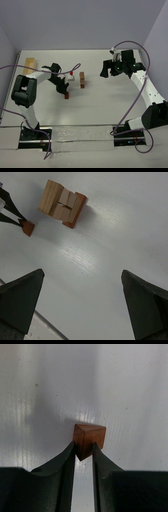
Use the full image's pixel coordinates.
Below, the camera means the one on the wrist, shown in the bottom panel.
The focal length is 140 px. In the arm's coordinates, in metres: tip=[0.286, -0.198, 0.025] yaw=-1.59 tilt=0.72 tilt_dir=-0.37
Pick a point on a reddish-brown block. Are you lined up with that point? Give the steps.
Reddish-brown block: pixel (90, 435)
Spot straight below the gripper: (84, 445)
Gap right in the image ≈ 0.005 m
Gap up in the image ≈ 0.012 m
Image right, in the arm's axes = (cos(yaw), sin(yaw)) = (cos(-1.59), sin(-1.59)) = (-0.019, -1.000)
Image up, in the arm's axes = (-sin(yaw), cos(yaw)) = (1.000, -0.019)
Move = gap right × image right + gap up × image up = 0.005 × (-0.019, -1.000) + 0.012 × (1.000, -0.019) = (0.012, -0.005) m
Goal = tip + move = (0.286, -0.198) + (0.012, -0.005) = (0.298, -0.203) m
Distance to move = √(0.012² + (-0.005)²) = 0.013 m
Lined up (within 0.02 m)? 0.013 < 0.02, so yes
